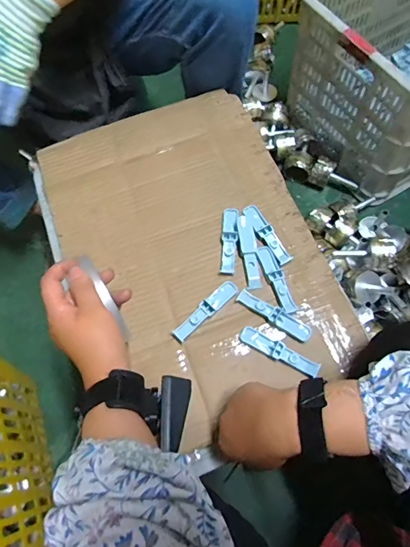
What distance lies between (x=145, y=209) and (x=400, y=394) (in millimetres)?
408

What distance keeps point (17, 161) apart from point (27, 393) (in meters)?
0.433

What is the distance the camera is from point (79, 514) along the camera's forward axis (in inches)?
11.02

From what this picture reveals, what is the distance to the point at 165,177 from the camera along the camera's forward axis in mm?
613

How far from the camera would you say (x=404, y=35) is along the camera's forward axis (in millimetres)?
1047

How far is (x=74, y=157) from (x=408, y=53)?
96.4 cm

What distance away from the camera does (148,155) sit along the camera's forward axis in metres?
0.625

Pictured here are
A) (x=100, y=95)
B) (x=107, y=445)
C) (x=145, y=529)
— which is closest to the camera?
(x=145, y=529)

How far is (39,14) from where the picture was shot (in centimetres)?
50.6

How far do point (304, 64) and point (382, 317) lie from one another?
54.8 cm

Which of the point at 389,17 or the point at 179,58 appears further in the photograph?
the point at 389,17

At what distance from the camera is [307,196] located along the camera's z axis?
0.942 m

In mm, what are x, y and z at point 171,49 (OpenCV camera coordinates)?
(-51, -345, 623)

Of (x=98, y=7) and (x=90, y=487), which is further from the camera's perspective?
(x=98, y=7)

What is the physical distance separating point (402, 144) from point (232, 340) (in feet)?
1.692

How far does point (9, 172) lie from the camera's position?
0.776 meters

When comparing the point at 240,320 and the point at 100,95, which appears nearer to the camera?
the point at 240,320

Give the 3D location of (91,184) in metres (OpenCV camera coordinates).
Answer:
(-0.171, -0.134, 0.607)

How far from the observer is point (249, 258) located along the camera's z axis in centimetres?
54.0

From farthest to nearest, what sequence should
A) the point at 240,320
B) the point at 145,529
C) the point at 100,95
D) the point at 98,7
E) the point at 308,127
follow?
the point at 308,127
the point at 100,95
the point at 98,7
the point at 240,320
the point at 145,529

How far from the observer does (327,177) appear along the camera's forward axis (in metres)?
0.907

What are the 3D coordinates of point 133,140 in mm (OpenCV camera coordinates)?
(-113, -209, 635)

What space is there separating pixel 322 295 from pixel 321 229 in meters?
0.359
